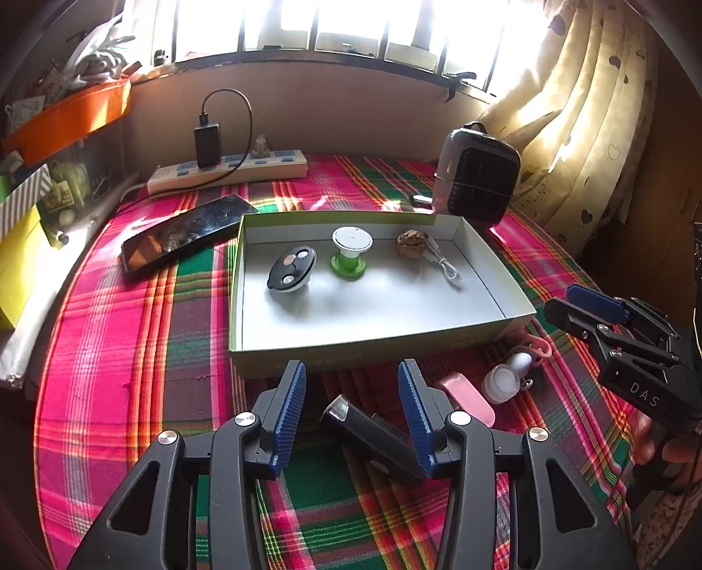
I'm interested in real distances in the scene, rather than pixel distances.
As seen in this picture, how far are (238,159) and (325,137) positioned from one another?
0.682 ft

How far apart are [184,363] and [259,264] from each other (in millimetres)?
112

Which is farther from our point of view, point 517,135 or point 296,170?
point 517,135

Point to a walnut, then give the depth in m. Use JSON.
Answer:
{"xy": [411, 244], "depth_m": 0.255}

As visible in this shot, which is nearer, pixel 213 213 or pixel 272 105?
pixel 213 213

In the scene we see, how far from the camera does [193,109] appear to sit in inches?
14.32

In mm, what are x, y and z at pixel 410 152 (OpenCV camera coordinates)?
(135, -334, 546)

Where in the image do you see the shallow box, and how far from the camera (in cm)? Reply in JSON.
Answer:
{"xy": [478, 257], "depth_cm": 27.1}

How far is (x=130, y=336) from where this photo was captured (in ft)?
0.54

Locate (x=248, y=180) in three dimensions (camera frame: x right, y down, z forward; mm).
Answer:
(-154, -178, 361)

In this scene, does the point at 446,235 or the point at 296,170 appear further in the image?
the point at 296,170

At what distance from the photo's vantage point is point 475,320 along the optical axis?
0.754 ft

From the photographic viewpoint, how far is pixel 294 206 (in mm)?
316

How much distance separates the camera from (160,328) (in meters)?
0.18

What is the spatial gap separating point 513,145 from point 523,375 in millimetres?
540

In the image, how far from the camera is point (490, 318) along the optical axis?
9.23 inches

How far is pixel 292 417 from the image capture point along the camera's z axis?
8.9 centimetres

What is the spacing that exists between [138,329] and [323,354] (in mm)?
158

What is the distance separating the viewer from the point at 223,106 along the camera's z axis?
15.03 inches
